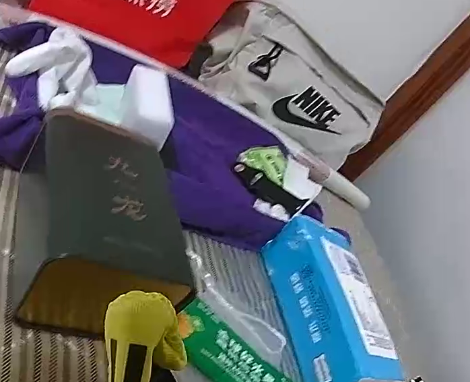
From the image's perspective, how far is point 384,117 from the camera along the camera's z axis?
89.0 cm

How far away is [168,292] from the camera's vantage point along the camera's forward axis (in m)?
0.191

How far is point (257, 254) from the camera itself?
39.2 centimetres

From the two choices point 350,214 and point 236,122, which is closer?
point 236,122

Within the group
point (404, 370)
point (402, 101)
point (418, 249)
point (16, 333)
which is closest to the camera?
point (16, 333)

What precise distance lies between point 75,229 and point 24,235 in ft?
0.163

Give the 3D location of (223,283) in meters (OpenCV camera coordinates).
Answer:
(-0.008, 0.072, 0.323)

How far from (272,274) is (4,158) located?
24.5 centimetres

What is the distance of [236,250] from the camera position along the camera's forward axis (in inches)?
14.65

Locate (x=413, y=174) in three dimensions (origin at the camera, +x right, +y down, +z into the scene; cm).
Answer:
(38.9, -5.8, 84.4)

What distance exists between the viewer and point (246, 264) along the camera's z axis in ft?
1.206

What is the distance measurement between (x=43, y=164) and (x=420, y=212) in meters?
0.779

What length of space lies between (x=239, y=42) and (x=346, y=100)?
0.672 ft

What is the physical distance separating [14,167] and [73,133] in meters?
0.068

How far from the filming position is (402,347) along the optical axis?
52.7cm

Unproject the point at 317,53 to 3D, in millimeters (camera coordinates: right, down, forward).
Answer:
(137, -218, 620)

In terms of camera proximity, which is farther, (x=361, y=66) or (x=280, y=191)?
(x=361, y=66)

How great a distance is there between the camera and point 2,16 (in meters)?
0.356

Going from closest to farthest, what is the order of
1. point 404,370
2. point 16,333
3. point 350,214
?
1. point 16,333
2. point 404,370
3. point 350,214

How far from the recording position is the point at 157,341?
0.341 feet

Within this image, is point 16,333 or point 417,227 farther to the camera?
point 417,227

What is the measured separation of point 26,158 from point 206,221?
151 mm

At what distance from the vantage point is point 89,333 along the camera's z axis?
0.654 ft
